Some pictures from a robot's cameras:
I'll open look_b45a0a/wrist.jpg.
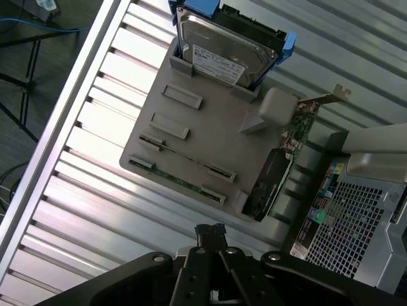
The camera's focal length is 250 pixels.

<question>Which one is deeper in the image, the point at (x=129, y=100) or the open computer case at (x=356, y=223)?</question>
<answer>The point at (x=129, y=100).</answer>
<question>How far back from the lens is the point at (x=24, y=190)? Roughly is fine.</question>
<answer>14 inches.</answer>
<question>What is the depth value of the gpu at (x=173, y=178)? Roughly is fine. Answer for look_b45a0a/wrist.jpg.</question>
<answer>14 inches.</answer>
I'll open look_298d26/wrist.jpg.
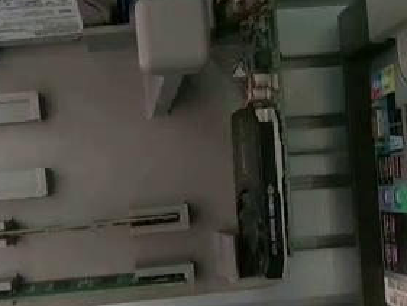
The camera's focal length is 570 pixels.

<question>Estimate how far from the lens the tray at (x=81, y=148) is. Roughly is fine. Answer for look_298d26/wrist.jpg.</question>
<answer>14 inches.</answer>
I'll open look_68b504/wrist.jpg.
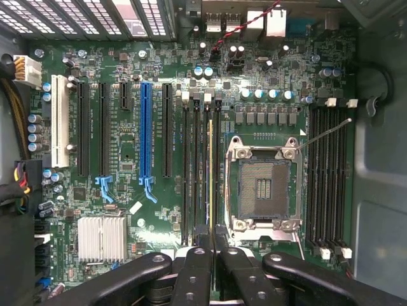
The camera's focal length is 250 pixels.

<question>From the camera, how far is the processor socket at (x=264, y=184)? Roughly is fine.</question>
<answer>10 inches.</answer>
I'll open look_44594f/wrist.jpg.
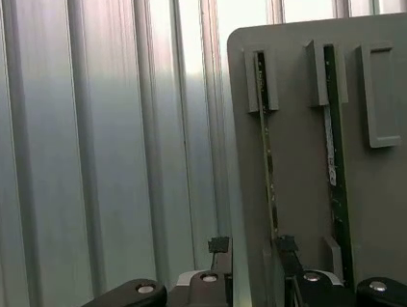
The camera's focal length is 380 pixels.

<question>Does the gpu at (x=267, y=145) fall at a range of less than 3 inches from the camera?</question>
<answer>No.</answer>
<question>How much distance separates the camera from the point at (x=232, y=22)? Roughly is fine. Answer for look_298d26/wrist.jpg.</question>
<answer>13 inches.</answer>
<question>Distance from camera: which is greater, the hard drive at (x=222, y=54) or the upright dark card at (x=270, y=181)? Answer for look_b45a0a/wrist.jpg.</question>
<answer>The upright dark card.</answer>
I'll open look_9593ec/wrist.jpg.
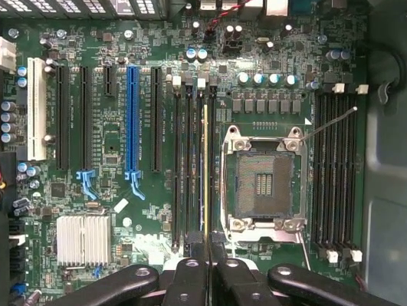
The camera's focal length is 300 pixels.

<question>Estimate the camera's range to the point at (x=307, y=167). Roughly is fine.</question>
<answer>11 inches.</answer>
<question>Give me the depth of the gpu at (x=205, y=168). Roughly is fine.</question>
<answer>10 inches.</answer>
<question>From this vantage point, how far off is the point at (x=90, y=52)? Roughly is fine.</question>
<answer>10 inches.</answer>
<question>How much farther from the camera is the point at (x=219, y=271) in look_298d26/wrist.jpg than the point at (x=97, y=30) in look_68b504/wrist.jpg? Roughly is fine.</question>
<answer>5 inches.</answer>
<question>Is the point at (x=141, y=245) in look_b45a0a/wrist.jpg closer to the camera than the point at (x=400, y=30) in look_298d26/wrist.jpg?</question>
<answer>No.</answer>
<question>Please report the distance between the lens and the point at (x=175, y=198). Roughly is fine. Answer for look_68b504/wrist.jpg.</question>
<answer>10 inches.</answer>
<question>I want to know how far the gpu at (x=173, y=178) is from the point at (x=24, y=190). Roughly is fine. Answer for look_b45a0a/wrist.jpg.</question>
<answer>9 inches.</answer>
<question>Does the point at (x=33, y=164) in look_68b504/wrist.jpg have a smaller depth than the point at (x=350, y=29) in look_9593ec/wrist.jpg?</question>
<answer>Yes.</answer>
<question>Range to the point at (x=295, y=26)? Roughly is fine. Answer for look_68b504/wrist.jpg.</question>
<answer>9 inches.</answer>
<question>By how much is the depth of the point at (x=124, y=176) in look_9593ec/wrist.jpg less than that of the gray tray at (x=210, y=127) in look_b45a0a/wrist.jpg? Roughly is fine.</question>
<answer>4 inches.</answer>
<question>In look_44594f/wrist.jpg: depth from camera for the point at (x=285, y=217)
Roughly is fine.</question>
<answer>9 inches.</answer>
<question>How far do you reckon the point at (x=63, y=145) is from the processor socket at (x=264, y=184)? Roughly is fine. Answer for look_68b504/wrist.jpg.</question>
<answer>8 inches.</answer>
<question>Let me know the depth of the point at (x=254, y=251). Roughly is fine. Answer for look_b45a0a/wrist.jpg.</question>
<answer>15 inches.</answer>
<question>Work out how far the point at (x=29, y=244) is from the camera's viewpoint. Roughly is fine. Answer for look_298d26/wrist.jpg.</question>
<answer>14 inches.</answer>
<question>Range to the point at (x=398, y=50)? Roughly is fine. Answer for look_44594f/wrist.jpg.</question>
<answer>8 inches.</answer>
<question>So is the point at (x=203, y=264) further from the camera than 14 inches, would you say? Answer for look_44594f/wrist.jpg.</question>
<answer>No.</answer>
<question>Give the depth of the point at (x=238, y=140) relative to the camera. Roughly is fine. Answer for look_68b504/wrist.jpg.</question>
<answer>10 inches.</answer>
